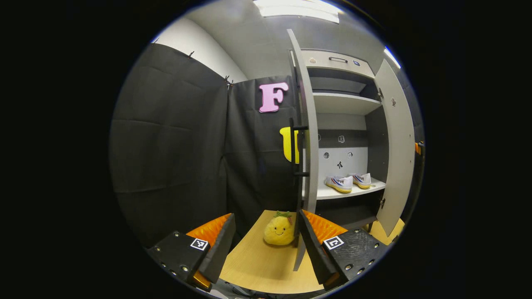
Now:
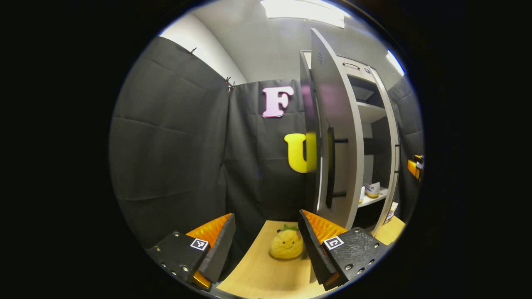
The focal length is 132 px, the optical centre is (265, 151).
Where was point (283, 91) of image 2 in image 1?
[278, 87]
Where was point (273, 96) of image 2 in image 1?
[269, 92]
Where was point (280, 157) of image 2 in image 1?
[276, 149]
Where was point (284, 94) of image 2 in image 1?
[279, 90]
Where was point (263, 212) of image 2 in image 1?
[260, 201]
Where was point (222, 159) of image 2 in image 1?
[223, 153]
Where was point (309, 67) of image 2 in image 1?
[294, 65]
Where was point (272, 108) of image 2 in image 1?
[267, 104]
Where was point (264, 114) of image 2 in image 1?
[261, 110]
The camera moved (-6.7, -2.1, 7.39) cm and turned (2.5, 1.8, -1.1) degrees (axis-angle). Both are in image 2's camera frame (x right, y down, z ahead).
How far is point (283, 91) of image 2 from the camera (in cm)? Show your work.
Match in image 1: (278, 87)
Lens distortion: too large to triangulate
Estimated depth ~ 120.5 cm
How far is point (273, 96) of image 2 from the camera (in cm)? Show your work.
Match in image 1: (269, 92)
Lens distortion: too large to triangulate
Estimated depth ~ 122.7 cm
